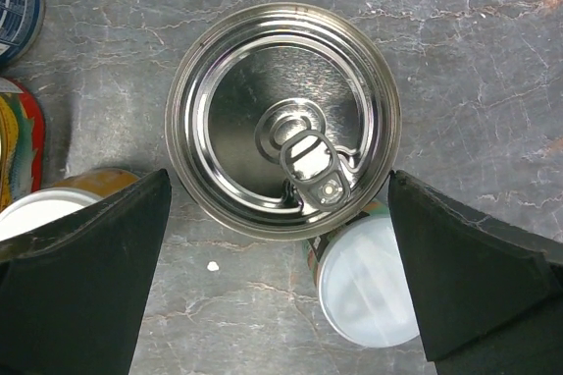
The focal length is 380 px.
Q1. quick check: the orange-label can at (29, 213) left or right of the tool tip
A1. Left.

Q2. left or right of the gripper, the green-label white-lidded can at (365, 294)?
A2. Right.

